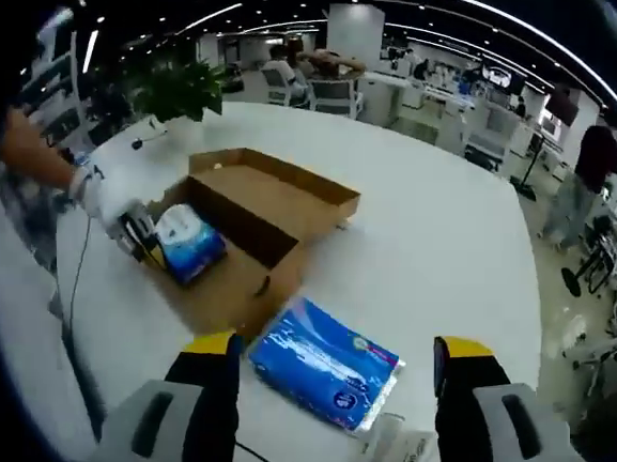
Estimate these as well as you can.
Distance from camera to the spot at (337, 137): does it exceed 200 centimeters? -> No.
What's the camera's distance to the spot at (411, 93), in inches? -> 136.5 inches.
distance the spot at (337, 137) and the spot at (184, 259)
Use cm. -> 62.4 centimeters.
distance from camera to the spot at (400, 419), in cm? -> 16.8 centimeters.
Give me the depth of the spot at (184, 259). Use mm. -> 306 millimeters.
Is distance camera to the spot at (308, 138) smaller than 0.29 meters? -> No.
